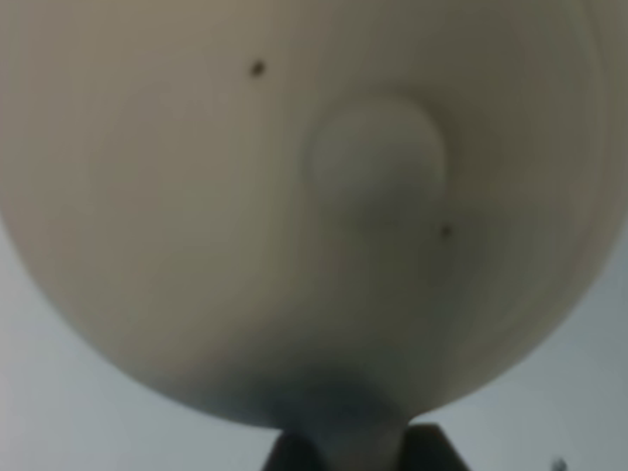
Input: What's the camera depth reading for point <172, 416> in cm? Answer in JSON.
Output: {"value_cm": 23.2}
Input: Find the distance between point <86, 450> and the camera. [cm] Answer in JSON.
Output: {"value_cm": 22.6}
Input: distance camera point <103, 408>
[cm] Answer in JSON.
Output: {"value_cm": 22.7}
Input: Using depth, how far is point <621, 367> from point <389, 447> in cm? Answer in JSON.
Output: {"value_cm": 18.0}
Input: Which of point <389, 447> or point <3, 439> is the shorter distance from the camera? Answer in JSON.
Output: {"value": "point <389, 447>"}
Input: From the camera, how far is point <621, 367> in cm? Answer in JSON.
Output: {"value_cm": 26.4}
Input: Need depth of point <589, 294> from the camera. [cm] Answer in JSON.
Output: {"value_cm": 26.1}
